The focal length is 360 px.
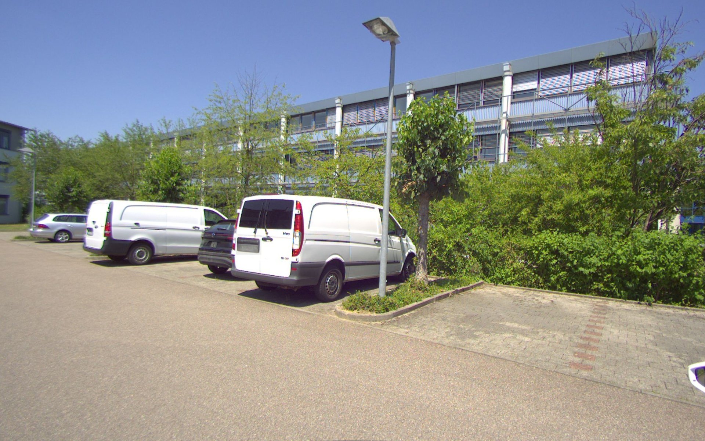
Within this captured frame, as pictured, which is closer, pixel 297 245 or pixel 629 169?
pixel 297 245

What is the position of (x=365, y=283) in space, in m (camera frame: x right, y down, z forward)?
(0.25, 1.34, 8.31)

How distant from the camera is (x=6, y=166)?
37.4 m

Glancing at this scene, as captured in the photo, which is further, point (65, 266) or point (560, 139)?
point (65, 266)

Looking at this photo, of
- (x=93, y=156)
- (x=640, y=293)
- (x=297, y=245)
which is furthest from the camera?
(x=93, y=156)

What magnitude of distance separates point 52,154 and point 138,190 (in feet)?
83.0

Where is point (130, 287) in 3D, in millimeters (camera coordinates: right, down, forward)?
(-4415, 1220, 7107)

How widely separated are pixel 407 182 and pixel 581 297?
4.37 metres

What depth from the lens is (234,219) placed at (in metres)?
6.85

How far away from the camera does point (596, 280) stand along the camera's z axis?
7.93 meters

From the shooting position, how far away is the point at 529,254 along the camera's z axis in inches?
344

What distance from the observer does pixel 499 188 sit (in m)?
10.1

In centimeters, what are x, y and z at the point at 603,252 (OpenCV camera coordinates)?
(539, 62, 784)

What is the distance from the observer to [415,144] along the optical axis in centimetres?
728

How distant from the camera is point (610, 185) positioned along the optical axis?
915 cm

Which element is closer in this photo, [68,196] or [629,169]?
[629,169]

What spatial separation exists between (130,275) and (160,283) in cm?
159

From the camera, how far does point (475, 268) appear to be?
9.47 meters

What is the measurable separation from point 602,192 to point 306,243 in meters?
7.25

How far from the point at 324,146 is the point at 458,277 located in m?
21.2

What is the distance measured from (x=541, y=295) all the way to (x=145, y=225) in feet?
35.8

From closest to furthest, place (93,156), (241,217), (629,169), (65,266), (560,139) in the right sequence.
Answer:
1. (241,217)
2. (629,169)
3. (560,139)
4. (65,266)
5. (93,156)

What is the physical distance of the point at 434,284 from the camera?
7731mm
